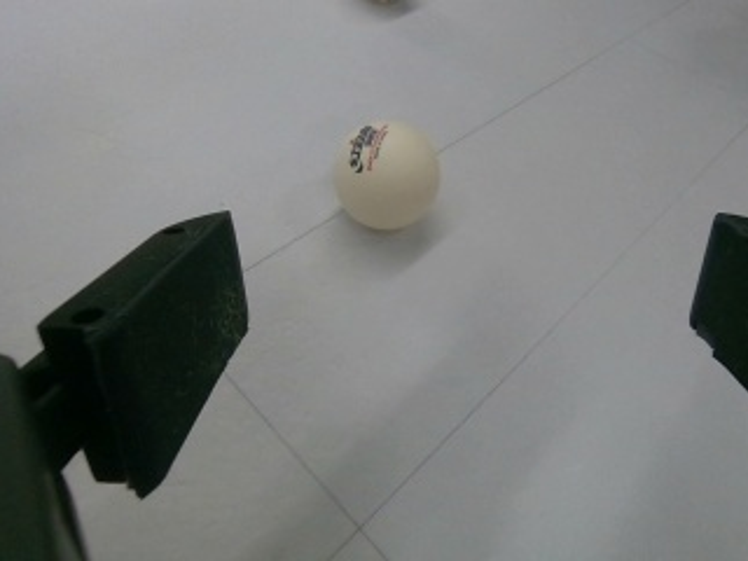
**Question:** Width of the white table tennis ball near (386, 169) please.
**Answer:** Just about 3.6 cm.

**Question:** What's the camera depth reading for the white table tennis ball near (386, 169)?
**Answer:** It's roughly 17.2 cm from the lens.

